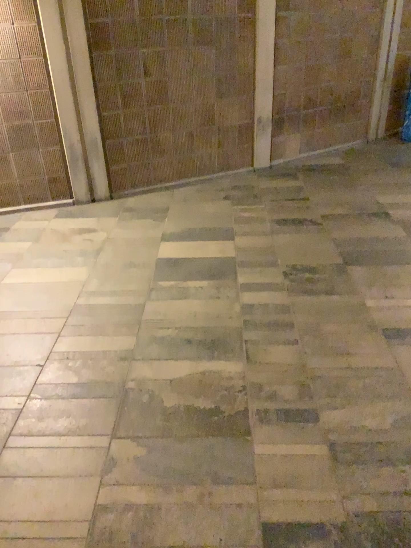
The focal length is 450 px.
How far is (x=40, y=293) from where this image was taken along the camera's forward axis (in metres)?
3.03

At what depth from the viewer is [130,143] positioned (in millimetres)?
4469

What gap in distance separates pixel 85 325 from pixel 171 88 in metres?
2.75

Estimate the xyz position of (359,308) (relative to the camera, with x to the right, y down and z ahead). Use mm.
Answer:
(926, 240, 2707)

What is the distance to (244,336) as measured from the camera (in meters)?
2.53

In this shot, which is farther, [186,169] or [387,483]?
[186,169]

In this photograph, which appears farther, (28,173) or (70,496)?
(28,173)

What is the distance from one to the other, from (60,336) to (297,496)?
156cm

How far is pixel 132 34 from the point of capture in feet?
13.3

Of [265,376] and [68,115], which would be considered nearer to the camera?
[265,376]

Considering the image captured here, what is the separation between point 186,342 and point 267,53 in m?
3.57

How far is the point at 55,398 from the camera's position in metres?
2.16

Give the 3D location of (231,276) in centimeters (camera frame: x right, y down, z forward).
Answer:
(18, 6, 312)

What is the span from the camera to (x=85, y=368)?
2.34m

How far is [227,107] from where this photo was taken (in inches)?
188

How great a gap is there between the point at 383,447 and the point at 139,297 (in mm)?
1670

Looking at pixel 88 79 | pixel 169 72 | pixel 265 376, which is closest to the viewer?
pixel 265 376

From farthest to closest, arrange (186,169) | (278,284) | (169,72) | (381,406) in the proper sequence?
(186,169)
(169,72)
(278,284)
(381,406)

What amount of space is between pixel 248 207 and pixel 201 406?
2.50 meters

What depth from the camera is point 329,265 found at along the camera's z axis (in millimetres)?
3186

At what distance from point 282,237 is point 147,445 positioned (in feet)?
7.11

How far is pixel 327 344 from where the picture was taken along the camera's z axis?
7.99 ft

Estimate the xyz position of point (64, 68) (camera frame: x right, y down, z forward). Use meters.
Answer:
(-1.22, -1.73, 3.93)
